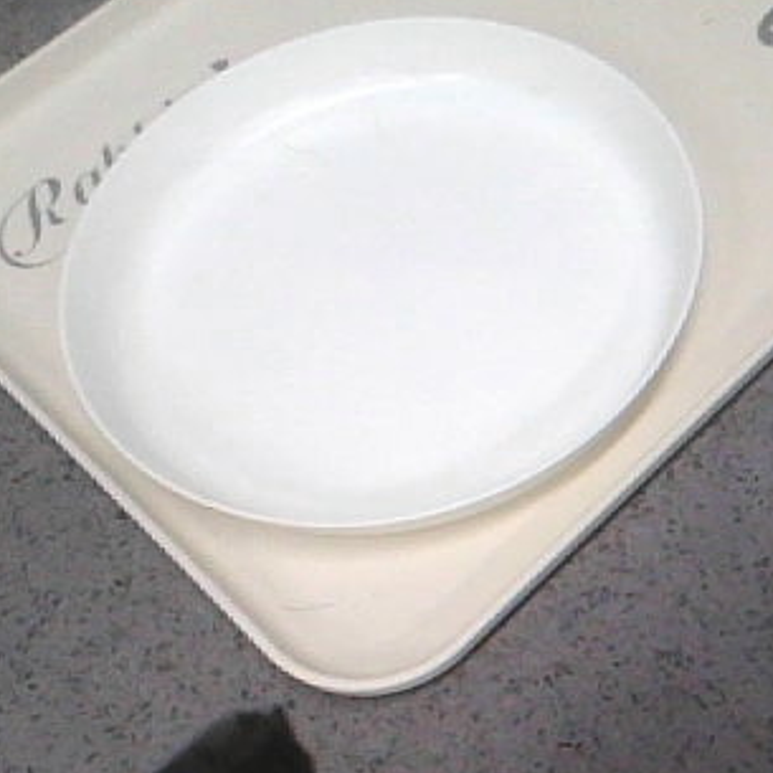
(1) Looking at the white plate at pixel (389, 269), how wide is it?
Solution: Probably around 0.18 metres.
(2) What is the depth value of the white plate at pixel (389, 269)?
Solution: It's roughly 0.37 metres from the lens.
